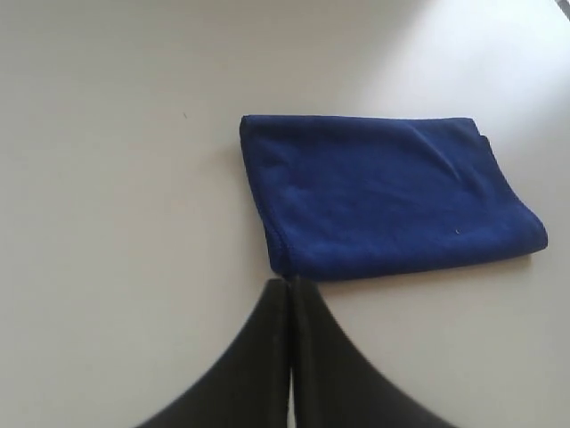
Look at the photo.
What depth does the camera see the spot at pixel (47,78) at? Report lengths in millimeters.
Looks like 396 mm.
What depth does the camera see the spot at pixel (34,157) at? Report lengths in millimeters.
Looks like 353 mm.
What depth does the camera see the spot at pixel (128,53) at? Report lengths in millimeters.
Looks like 443 mm.
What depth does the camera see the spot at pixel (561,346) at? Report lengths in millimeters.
Looks like 415 mm.
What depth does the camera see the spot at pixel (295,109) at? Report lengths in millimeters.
Looks like 477 mm.
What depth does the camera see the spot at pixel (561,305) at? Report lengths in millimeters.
Looks like 443 mm.
